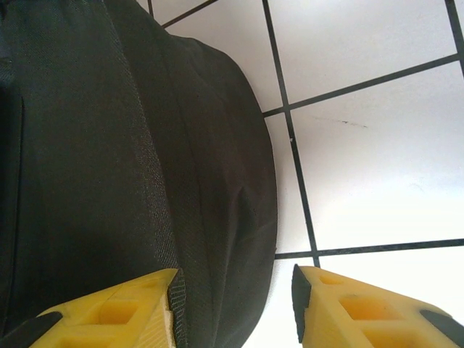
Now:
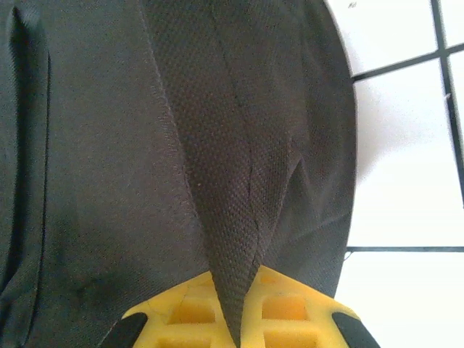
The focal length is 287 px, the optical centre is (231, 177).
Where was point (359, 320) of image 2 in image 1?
on the gripper
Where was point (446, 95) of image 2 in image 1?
[290, 139]
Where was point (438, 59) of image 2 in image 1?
[284, 113]
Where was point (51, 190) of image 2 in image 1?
out of view
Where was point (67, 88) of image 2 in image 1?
out of view
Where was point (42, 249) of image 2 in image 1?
out of view
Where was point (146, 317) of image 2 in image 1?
on the gripper
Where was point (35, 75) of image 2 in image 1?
out of view
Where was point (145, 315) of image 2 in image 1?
on the gripper
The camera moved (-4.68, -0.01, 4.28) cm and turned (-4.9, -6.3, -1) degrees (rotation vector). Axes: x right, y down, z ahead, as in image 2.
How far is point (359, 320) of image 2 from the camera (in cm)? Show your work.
Match in image 1: it moves with the camera, so can't triangulate
Depth by eye ≈ 6.0 cm
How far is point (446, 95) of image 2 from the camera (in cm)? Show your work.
Match in image 1: (290, 139)
Lens distortion: small
Without the rotation = (290, 139) rotated by (4.9, 6.3, 1) degrees = (326, 113)
Disparity in x = 326 - 446 = -120 px
Pixels from centre = 326 - 231 = 95 px
Depth = (focal length × move right - pixels from centre × move ahead) / disparity = (287 × (-4.68) - 95 × 4.28) / (-120) = (-1343.16 - 406.6) / (-120) = -1749.76 / (-120) = 14.6 cm
